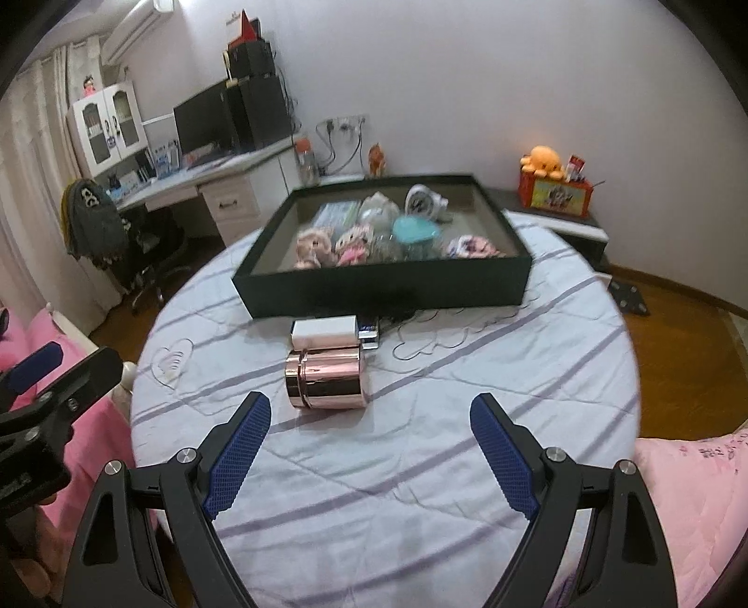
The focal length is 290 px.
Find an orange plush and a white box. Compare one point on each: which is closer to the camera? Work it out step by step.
Orange plush: pixel (541, 161), depth ≈ 90.1 cm
White box: pixel (323, 330), depth ≈ 21.5 cm
Depths: 21.5 < 90.1
Answer: white box
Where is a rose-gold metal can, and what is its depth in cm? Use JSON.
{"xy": [327, 380], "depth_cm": 18.2}
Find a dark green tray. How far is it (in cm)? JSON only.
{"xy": [383, 292], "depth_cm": 25.3}
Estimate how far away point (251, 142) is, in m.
1.063
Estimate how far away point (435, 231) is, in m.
0.296
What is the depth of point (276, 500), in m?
0.157
